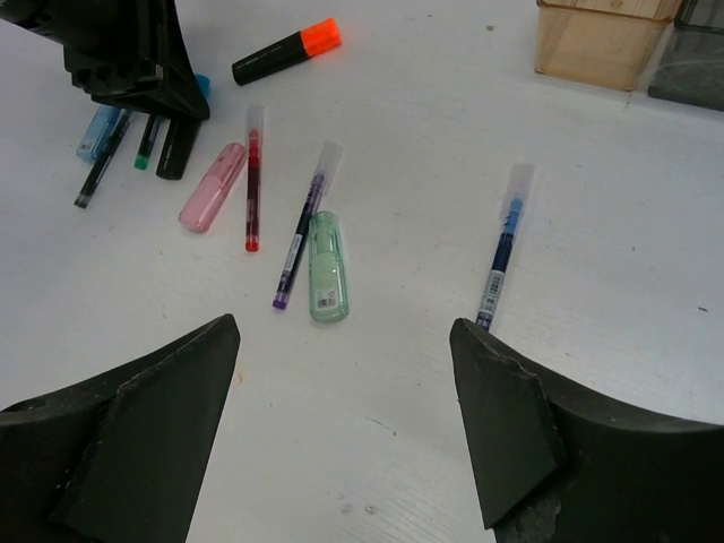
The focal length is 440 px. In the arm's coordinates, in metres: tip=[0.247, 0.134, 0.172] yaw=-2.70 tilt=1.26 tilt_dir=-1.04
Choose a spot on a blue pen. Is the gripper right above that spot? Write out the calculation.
Blue pen: at (500, 250)
Spot straight below the gripper: (416, 386)
Error right in the image ≈ 0.062 m
Error up in the image ≈ 0.087 m
Image right, in the arm's axes = (cos(yaw), sin(yaw)) = (cos(-2.70), sin(-2.70)) = (-0.904, -0.427)
Image up, in the arm's axes = (-sin(yaw), cos(yaw)) = (0.427, -0.904)
Move = error right · image right + error up · image up = 0.062 · (-0.904, -0.427) + 0.087 · (0.427, -0.904) = (-0.019, -0.105) m
New position = tip + move = (0.247, 0.134) + (-0.019, -0.105) = (0.228, 0.029) m
Distance to move = √((-0.019)² + (-0.105)²) = 0.107 m
Lined up (within 0.02 m)? 0.107 ≥ 0.02, so no
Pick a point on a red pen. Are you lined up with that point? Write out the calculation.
Red pen: at (251, 174)
Spot straight below the gripper: (416, 386)
Error right in the image ≈ -0.130 m
Error up in the image ≈ 0.176 m
Image right, in the arm's axes = (cos(yaw), sin(yaw)) = (cos(-2.70), sin(-2.70)) = (-0.904, -0.427)
Image up, in the arm's axes = (-sin(yaw), cos(yaw)) = (0.427, -0.904)
Move = error right · image right + error up · image up = -0.130 · (-0.904, -0.427) + 0.176 · (0.427, -0.904) = (0.193, -0.104) m
New position = tip + move = (0.247, 0.134) + (0.193, -0.104) = (0.440, 0.030) m
Distance to move = √(0.193² + (-0.104)²) = 0.219 m
Lined up (within 0.02 m)? 0.219 ≥ 0.02, so no
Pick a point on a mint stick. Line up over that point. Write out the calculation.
Mint stick: at (326, 268)
Spot straight below the gripper: (416, 386)
Error right in the image ≈ -0.060 m
Error up in the image ≈ 0.083 m
Image right, in the arm's axes = (cos(yaw), sin(yaw)) = (cos(-2.70), sin(-2.70)) = (-0.904, -0.427)
Image up, in the arm's axes = (-sin(yaw), cos(yaw)) = (0.427, -0.904)
Move = error right · image right + error up · image up = -0.060 · (-0.904, -0.427) + 0.083 · (0.427, -0.904) = (0.090, -0.049) m
New position = tip + move = (0.247, 0.134) + (0.090, -0.049) = (0.337, 0.085) m
Distance to move = √(0.090² + (-0.049)²) = 0.102 m
Lined up to begin with (within 0.02 m)? 0.102 ≥ 0.02, so no
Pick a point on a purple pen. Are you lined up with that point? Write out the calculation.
Purple pen: at (307, 221)
Spot straight below the gripper: (416, 386)
Error right in the image ≈ -0.079 m
Error up in the image ≈ 0.127 m
Image right, in the arm's axes = (cos(yaw), sin(yaw)) = (cos(-2.70), sin(-2.70)) = (-0.904, -0.427)
Image up, in the arm's axes = (-sin(yaw), cos(yaw)) = (0.427, -0.904)
Move = error right · image right + error up · image up = -0.079 · (-0.904, -0.427) + 0.127 · (0.427, -0.904) = (0.126, -0.081) m
New position = tip + move = (0.247, 0.134) + (0.126, -0.081) = (0.373, 0.053) m
Distance to move = √(0.126² + (-0.081)²) = 0.150 m
Lined up (within 0.02 m)? 0.150 ≥ 0.02, so no
